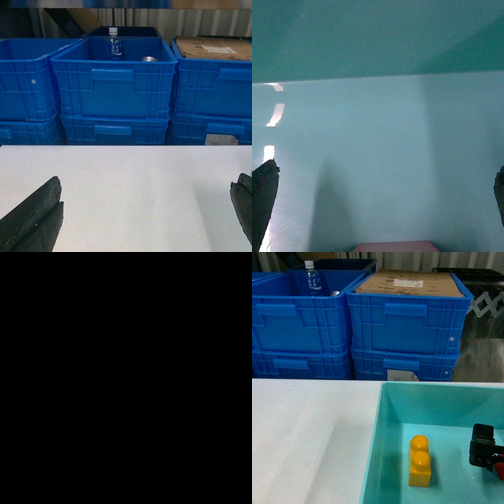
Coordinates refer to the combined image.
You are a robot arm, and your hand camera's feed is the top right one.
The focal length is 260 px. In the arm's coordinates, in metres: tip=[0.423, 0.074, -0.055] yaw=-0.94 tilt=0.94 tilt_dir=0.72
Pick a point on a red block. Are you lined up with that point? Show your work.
Red block: at (394, 250)
Where the gripper would land if it went straight down: (388, 178)
Offset right in the image ≈ 0.002 m
Offset up in the image ≈ -0.028 m
Image right, in the arm's axes = (cos(yaw), sin(yaw)) = (cos(-0.94), sin(-0.94)) = (0.590, -0.808)
Image up, in the arm's axes = (-sin(yaw), cos(yaw)) = (0.808, 0.590)
Move = offset right * image right + offset up * image up = 0.002 * (0.590, -0.808) + (-0.028) * (0.808, 0.590) = (-0.021, -0.018) m
Goal = tip + move = (0.423, 0.074) + (-0.021, -0.018) = (0.402, 0.056) m
Length of the move = sqrt((-0.021)^2 + (-0.018)^2) = 0.028 m
Lined up (within 0.02 m)? 0.028 >= 0.02, so no
